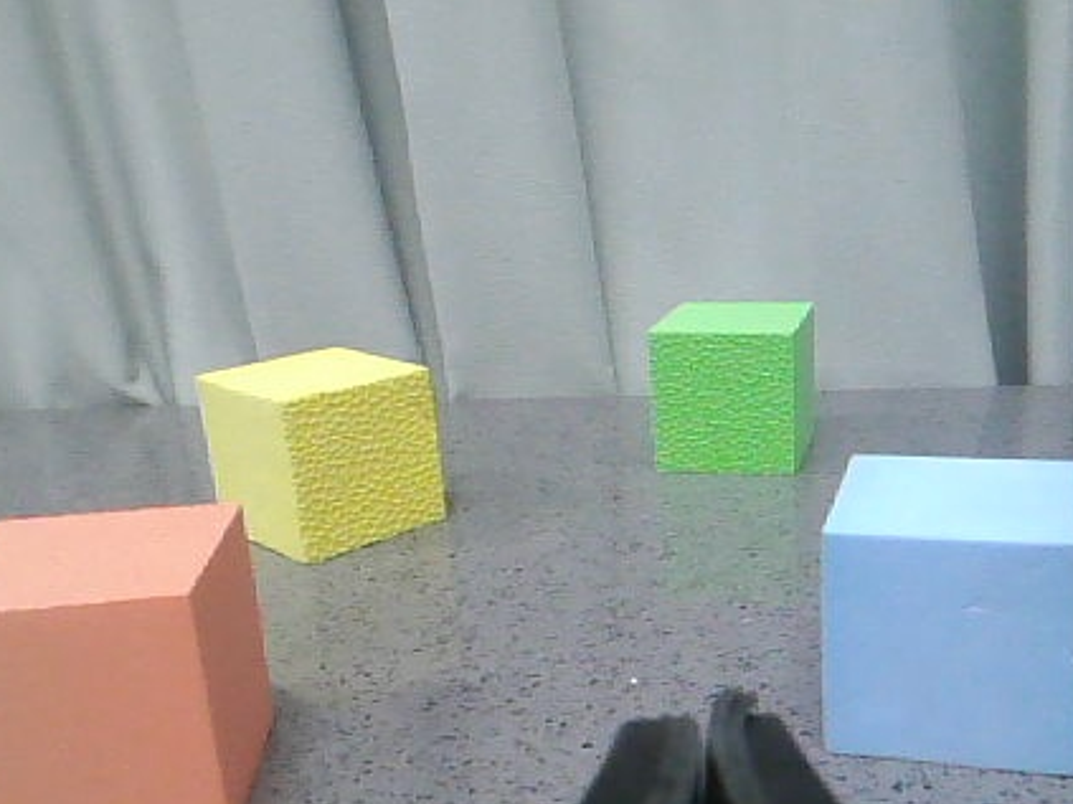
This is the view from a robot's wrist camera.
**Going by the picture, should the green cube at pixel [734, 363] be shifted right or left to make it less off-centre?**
left

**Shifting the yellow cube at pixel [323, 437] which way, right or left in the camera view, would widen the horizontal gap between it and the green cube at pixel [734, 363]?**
left

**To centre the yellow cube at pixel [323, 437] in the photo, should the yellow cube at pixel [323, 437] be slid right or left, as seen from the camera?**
right

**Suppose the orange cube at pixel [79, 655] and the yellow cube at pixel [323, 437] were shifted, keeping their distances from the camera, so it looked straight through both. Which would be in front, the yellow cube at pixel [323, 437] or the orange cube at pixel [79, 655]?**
the orange cube

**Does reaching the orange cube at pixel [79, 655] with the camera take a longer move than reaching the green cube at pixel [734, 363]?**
no

